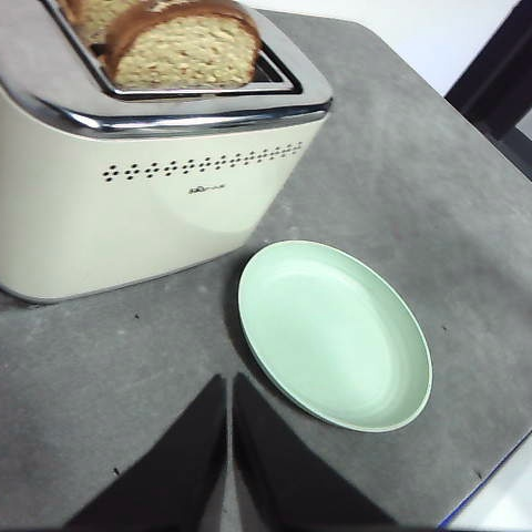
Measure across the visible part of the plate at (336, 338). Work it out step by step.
Actual size ≈ 20.3 cm
Edges: (254, 256), (415, 417)
Size in pixels = sqrt((415 - 254)^2 + (417 - 256)^2) = 228 px
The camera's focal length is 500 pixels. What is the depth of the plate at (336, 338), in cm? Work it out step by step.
Depth = focal length * actual size / size in pixels = 500 * 20.3 / 228 = 44.5 cm
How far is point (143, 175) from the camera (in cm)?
30.3
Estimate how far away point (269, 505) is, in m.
0.07
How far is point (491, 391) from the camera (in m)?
0.53
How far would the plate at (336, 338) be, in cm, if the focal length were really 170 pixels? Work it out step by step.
Depth = focal length * actual size / size in pixels = 170 * 20.3 / 228 = 15.1 cm
